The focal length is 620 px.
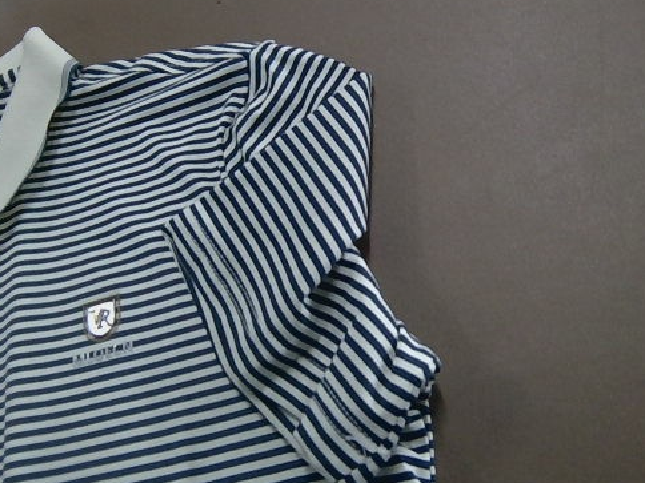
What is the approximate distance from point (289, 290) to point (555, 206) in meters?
0.115

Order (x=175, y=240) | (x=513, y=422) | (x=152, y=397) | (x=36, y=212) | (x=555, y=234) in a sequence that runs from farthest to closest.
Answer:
1. (x=36, y=212)
2. (x=175, y=240)
3. (x=152, y=397)
4. (x=555, y=234)
5. (x=513, y=422)

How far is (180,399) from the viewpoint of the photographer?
273mm

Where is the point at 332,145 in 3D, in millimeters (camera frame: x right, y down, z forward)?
(5, -44, 281)

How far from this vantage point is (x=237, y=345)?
261mm

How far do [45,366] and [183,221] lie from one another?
3.75 inches

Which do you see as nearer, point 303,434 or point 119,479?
point 303,434

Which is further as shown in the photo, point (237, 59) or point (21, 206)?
point (21, 206)

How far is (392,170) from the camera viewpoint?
0.930 feet

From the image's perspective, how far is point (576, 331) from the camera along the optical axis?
23.1cm

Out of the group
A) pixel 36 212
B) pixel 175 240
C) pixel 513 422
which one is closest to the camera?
pixel 513 422

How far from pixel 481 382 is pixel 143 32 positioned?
0.279 m

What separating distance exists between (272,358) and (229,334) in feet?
0.085

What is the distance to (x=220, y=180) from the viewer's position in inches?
12.12

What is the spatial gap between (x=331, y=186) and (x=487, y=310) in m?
0.085

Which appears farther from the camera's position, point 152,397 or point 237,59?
point 237,59

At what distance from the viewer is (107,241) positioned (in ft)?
1.043

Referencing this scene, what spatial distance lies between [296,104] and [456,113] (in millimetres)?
80

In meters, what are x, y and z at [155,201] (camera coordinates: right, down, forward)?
(-0.085, -0.020, 0.318)

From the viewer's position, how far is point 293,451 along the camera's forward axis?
9.80 inches

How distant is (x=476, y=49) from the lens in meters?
0.292

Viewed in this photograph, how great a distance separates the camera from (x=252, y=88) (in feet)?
1.046

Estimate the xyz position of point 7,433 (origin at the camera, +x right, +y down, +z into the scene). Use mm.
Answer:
(-145, 88, 289)
